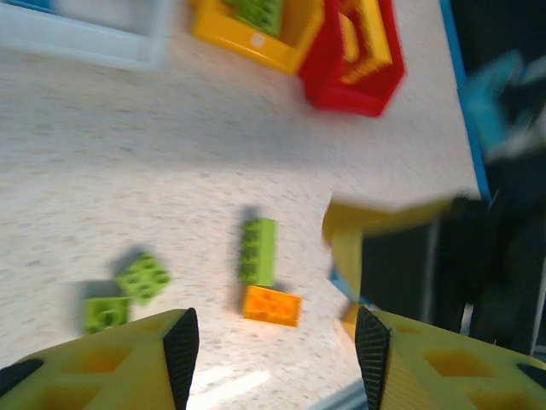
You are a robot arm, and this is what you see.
Would the test x < width / 2 evaluate to true for the green brick located at x=145, y=278?

yes

From the camera's view, the green brick located at x=145, y=278 is not on which side of the orange lego located at x=266, y=305: right or left?

right

